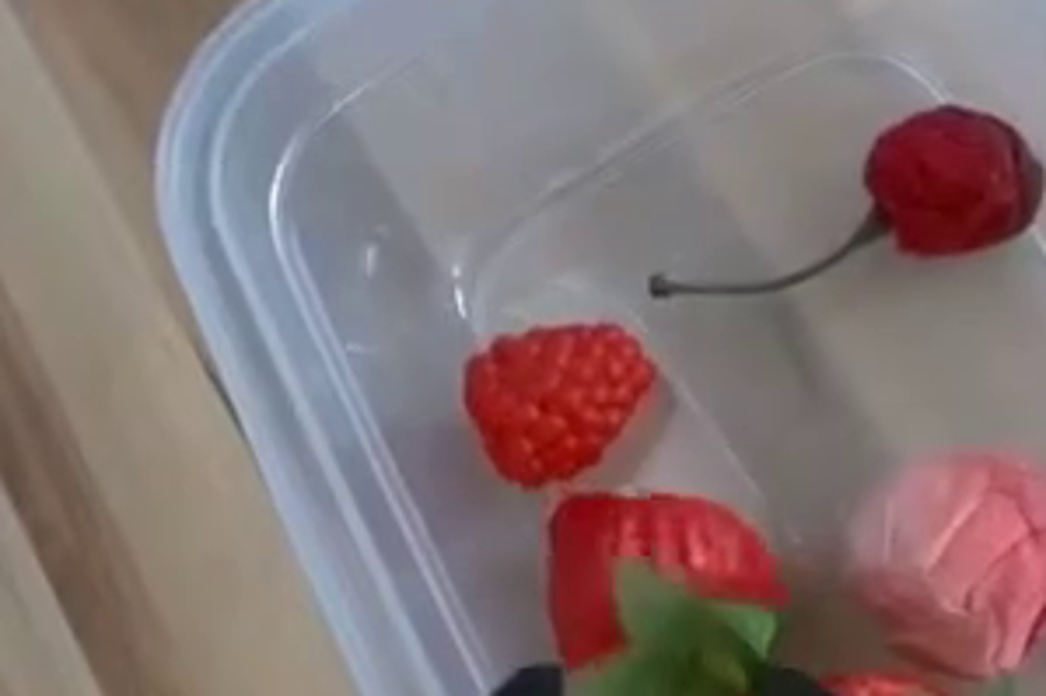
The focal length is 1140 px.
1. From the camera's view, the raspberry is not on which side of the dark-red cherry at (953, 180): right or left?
Right.
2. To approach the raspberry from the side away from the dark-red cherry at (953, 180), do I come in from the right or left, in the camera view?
Left.
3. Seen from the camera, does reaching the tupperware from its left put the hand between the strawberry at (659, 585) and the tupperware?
No.
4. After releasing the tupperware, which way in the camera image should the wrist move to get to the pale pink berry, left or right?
Right.
